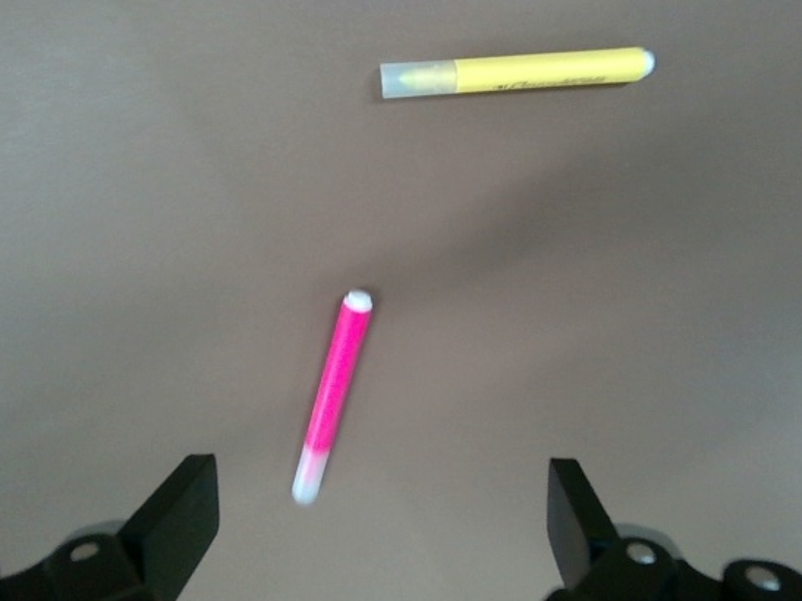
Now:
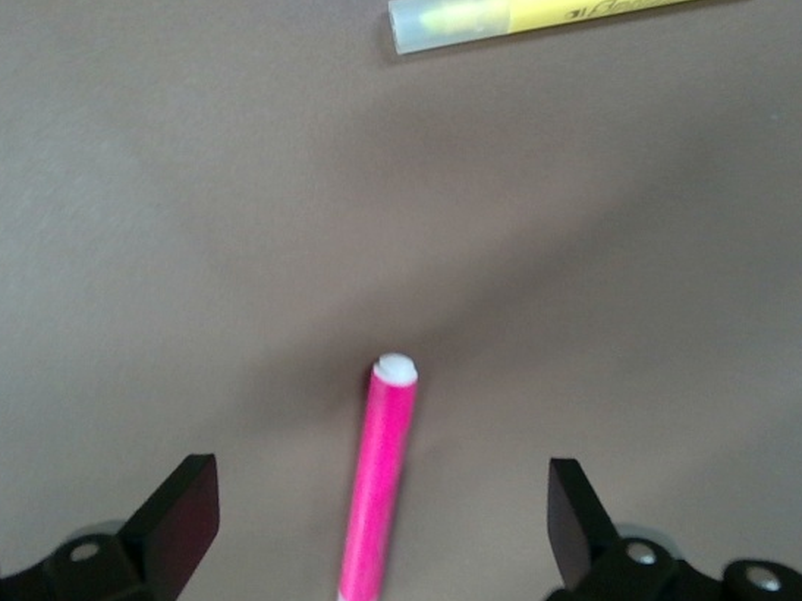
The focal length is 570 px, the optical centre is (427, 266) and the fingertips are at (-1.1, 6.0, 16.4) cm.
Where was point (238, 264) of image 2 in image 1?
[257, 217]
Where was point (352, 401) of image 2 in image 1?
[326, 319]
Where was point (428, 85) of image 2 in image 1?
[401, 119]
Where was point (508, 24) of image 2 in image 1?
[456, 87]
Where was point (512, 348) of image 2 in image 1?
[439, 293]
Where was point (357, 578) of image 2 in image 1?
[315, 445]
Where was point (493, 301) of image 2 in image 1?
[429, 261]
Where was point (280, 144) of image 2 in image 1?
[297, 143]
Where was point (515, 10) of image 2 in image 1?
[461, 80]
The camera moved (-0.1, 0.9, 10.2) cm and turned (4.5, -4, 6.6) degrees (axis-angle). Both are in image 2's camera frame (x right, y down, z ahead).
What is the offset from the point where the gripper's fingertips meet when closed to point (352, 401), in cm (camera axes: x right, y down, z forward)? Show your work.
Match in image 1: (326, 319)
Lens distortion: small
Corrected for the turn = (326, 319) rotated by (-4.5, 4, -6.6) degrees = (375, 373)
Parallax in y = 373 − 401 = -28 px
Pixels from centre = 373 − 266 = 107 px
Depth = (focal length × move down − pixels from centre × move ahead) ÷ parallax = (570 × 0.9 − 107 × 10.2) ÷ (-28) = (513 − 1091.4) ÷ (-28) = -578.4 ÷ (-28) = 20.7 cm
Right of the camera = (x − centre x) × depth ÷ focal length = (352 − 427) × 20.7 ÷ 570 = -2.7 cm
Down from the camera = (y − centre y) × depth ÷ focal length = (401 − 266) × 20.7 ÷ 570 = 4.9 cm
Offset = (right, down, depth) − fingertips = (-2.7, 4.9, 20.7) − (-1.1, 6.0, 16.4) = (-1.6, -1.1, 4.3) cm
If I closed now, would that point be between the fingertips? no
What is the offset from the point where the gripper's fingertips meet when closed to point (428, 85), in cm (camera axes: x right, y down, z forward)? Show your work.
Match in image 1: (401, 119)
Lens distortion: small
Corrected for the turn = (401, 119) rotated by (-4.5, 4, -6.6) degrees = (427, 168)
Parallax in y = 168 − 85 = 83 px
Pixels from centre = 168 − 266 = -98 px
Depth = (focal length × move down − pixels from centre × move ahead) ÷ parallax = (570 × 0.9 − (-98) × 10.2) ÷ 83 = (513 − (-999.6)) ÷ 83 = 1512.6 ÷ 83 = 18.2 cm
Right of the camera = (x − centre x) × depth ÷ focal length = (428 − 427) × 18.2 ÷ 570 = 0.0 cm
Down from the camera = (y − centre y) × depth ÷ focal length = (85 − 266) × 18.2 ÷ 570 = -5.8 cm
Offset = (right, down, depth) − fingertips = (0.0, -5.8, 18.2) − (-1.1, 6.0, 16.4) = (1.1, -11.8, 1.8) cm
If I closed now, would that point be between the fingertips? no
